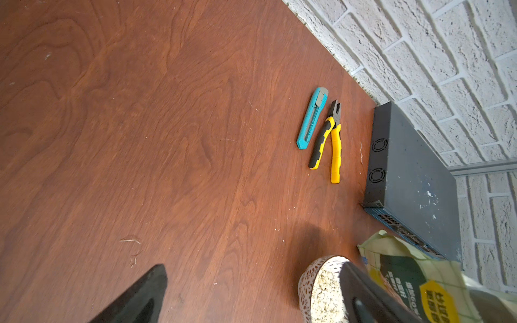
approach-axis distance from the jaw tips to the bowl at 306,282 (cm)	9
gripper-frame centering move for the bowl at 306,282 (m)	0.07 right / 0.16 down
